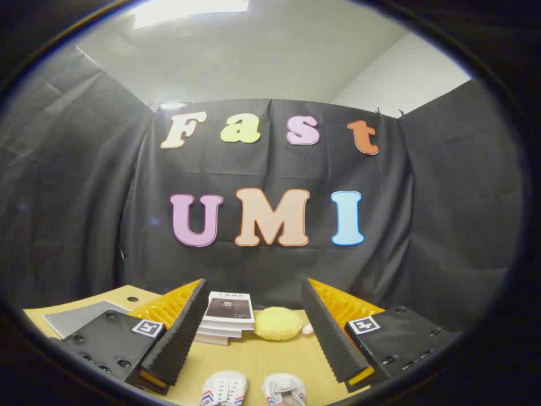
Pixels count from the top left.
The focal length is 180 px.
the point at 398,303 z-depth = 29.0 inches
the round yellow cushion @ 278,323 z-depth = 18.3 inches
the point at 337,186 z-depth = 37.9 inches
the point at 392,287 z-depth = 31.3 inches
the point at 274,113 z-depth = 42.5 inches
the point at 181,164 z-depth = 40.5 inches
